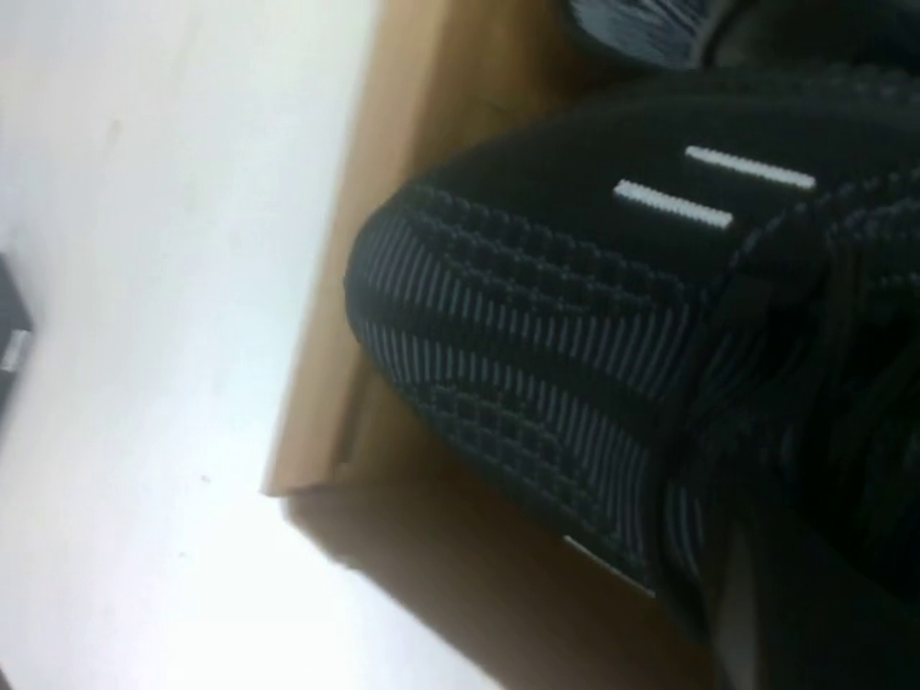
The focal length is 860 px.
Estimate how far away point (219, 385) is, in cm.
51.7
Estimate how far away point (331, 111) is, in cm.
46.0
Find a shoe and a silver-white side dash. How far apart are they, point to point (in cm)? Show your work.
Shoe: at (653, 291), depth ~ 13.3 cm
Silver-white side dash: at (643, 194), depth ~ 14.1 cm
Offset in the image plane ~ 1.6 cm
Depth offset = 14.1 - 13.3 = 0.8 cm
Distance = sqrt(offset in the image plane**2 + depth offset**2) = sqrt(1.6**2 + 0.8**2) = 1.8 cm
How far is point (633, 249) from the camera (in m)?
0.137
